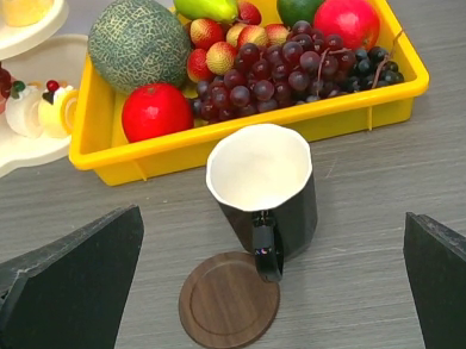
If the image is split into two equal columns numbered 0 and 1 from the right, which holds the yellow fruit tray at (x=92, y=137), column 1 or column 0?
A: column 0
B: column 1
B
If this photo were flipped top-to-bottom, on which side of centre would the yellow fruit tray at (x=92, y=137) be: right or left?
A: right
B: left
B
